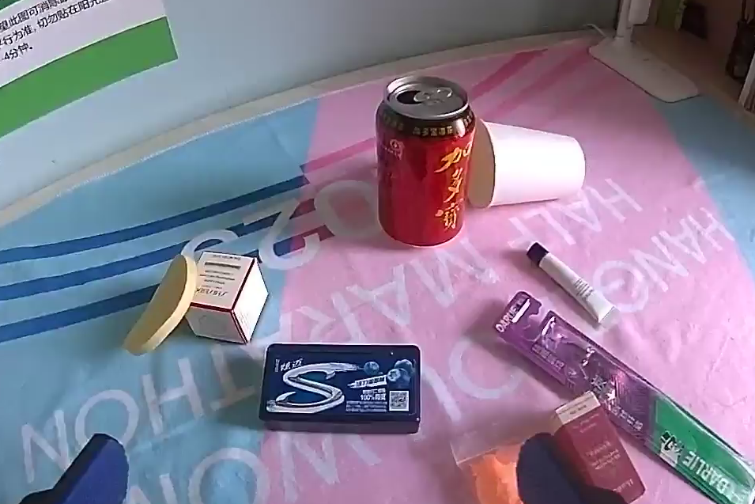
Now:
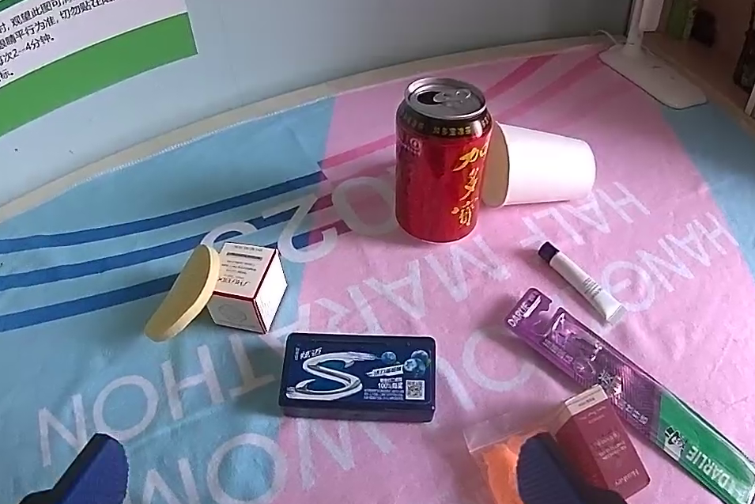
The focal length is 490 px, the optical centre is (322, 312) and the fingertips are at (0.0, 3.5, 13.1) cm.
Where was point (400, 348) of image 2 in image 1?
[383, 357]
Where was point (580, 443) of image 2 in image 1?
[573, 452]
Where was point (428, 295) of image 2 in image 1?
[413, 301]
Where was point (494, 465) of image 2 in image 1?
[482, 477]
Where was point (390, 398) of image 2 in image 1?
[374, 410]
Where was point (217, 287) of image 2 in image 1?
[195, 299]
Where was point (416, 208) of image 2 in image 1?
[399, 211]
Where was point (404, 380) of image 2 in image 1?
[387, 391]
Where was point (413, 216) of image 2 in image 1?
[397, 219]
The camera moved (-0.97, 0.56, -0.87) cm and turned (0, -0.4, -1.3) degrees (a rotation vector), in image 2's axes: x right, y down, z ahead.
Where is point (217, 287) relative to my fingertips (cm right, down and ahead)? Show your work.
Match in image 1: (195, 299)
Lens distortion: too large to triangulate
Estimated depth ≈ 30.8 cm
Right of the camera = (x − centre x) × depth / focal length = (217 − 322) × 30.8 / 490 = -6.6 cm
Down from the camera = (y − centre y) × depth / focal length = (287 − 312) × 30.8 / 490 = -1.6 cm
From the fingertips = (right, down, depth) − fingertips = (-6.6, -1.6, 30.8) − (0.0, 3.5, 13.1) = (-6.6, -5.1, 17.7) cm
Between the fingers? no
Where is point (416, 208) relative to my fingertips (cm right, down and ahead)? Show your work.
Match in image 1: (399, 211)
Lens distortion: too large to triangulate
Estimated depth ≈ 33.9 cm
Right of the camera ≈ 6.7 cm
Down from the camera ≈ -7.4 cm
From the fingertips = (right, down, depth) − fingertips = (6.7, -7.4, 33.9) − (0.0, 3.5, 13.1) = (6.7, -10.9, 20.8) cm
Between the fingers? no
